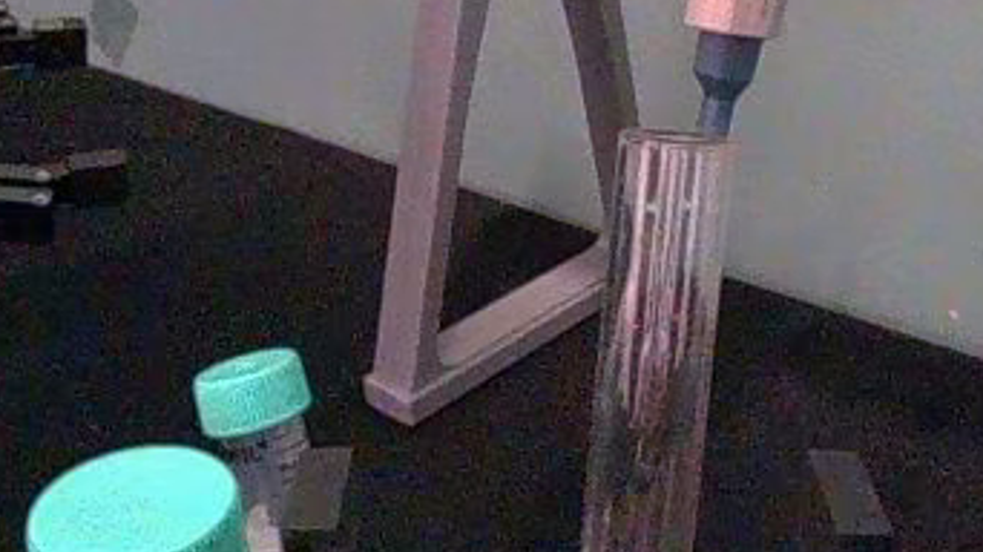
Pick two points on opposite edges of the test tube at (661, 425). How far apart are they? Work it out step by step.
Actual size: about 1.6 cm
Endpoints: (594, 419), (703, 429)
Size in the image = sqrt((703 - 594)^2 + (429 - 419)^2) = 109 px
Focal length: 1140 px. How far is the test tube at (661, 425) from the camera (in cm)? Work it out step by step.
Distance from the camera = focal length * actual size / size in the image = 1140 * 1.6 / 109 = 16.7 cm
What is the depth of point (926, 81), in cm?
43.3
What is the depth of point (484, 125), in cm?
60.2
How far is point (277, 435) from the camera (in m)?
0.216
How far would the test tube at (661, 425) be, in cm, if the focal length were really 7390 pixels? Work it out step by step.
Distance from the camera = focal length * actual size / size in the image = 7390 * 1.6 / 109 = 108.5 cm
